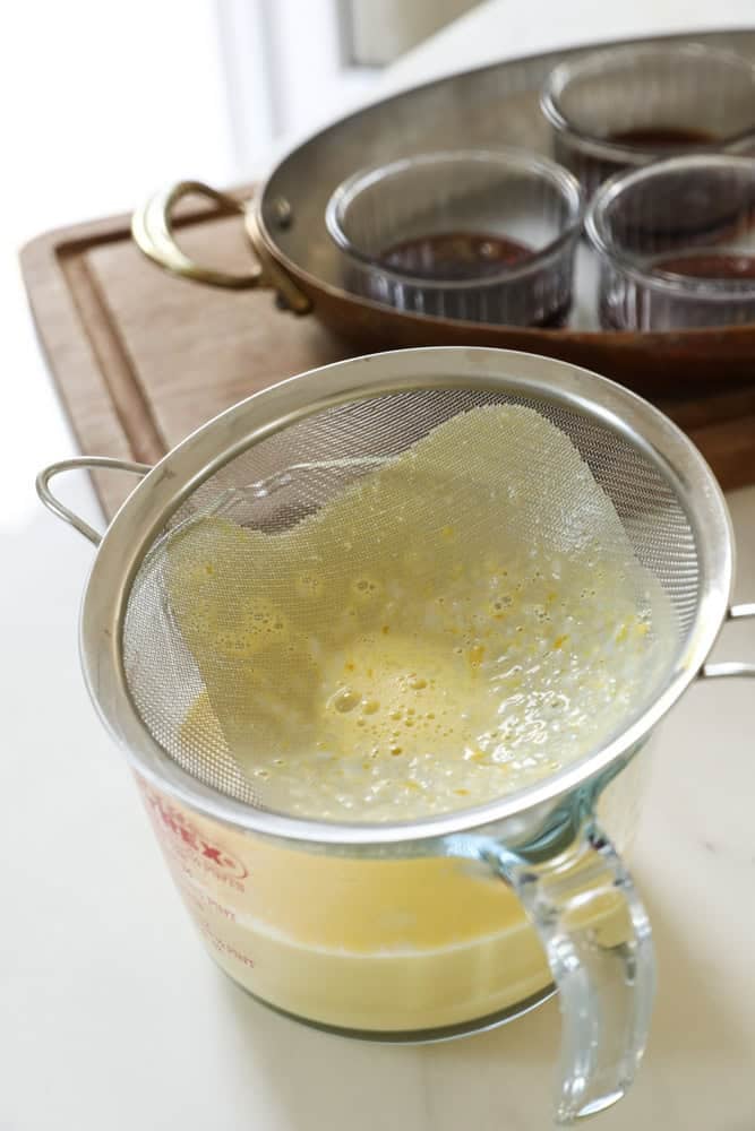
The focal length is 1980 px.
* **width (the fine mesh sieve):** 16 centimeters.
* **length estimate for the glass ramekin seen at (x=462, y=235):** 10 centimeters.
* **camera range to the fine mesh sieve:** 60 centimeters.
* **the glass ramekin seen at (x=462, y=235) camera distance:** 82 centimeters.
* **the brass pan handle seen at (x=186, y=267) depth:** 72 centimeters.
